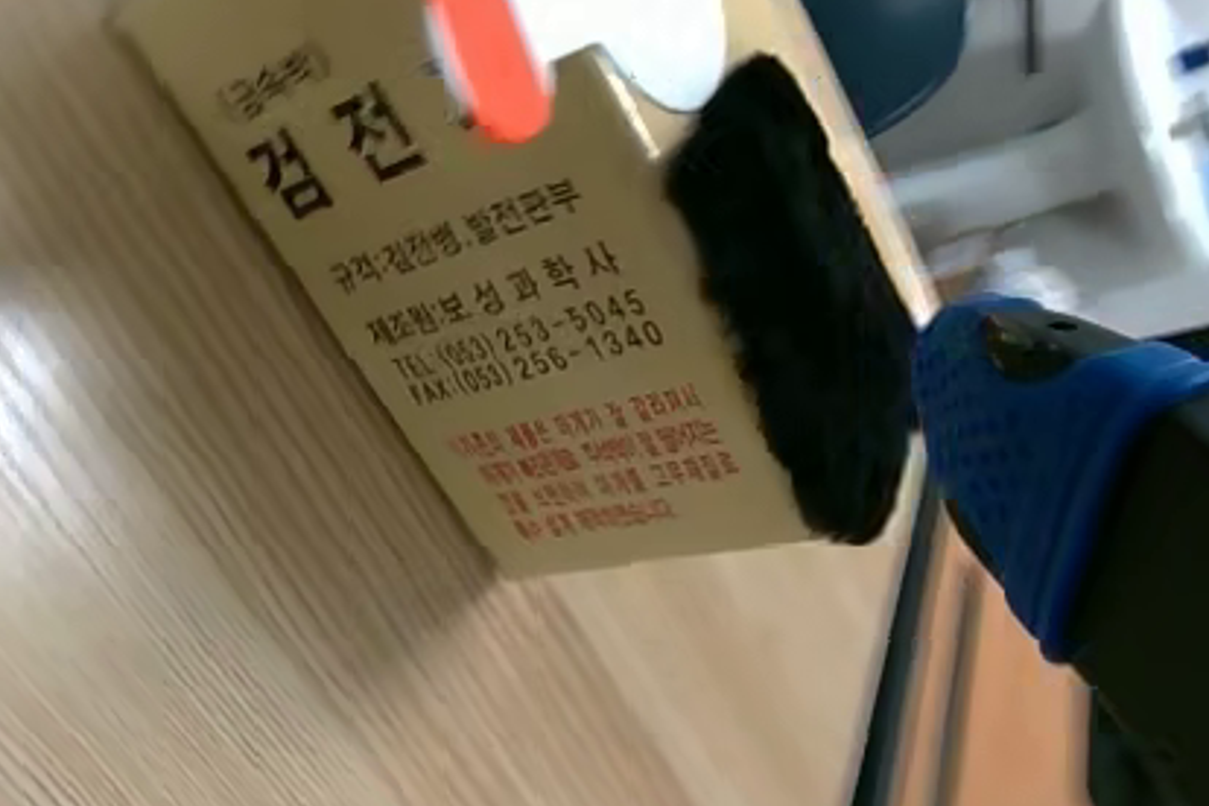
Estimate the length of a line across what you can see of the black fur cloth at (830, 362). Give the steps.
Physical size: about 9.9 cm
Edges: (719, 90), (891, 509)
Size in pixels = sqrt((891 - 719)^2 + (509 - 90)^2) = 453 px
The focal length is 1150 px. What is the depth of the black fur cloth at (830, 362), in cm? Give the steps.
Depth = focal length * physical size / size in pixels = 1150 * 9.9 / 453 = 25.1 cm
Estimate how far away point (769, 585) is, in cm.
43.8
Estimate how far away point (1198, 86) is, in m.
2.308
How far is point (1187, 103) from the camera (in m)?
2.296
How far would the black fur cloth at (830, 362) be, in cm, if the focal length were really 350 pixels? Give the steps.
Depth = focal length * physical size / size in pixels = 350 * 9.9 / 453 = 7.6 cm
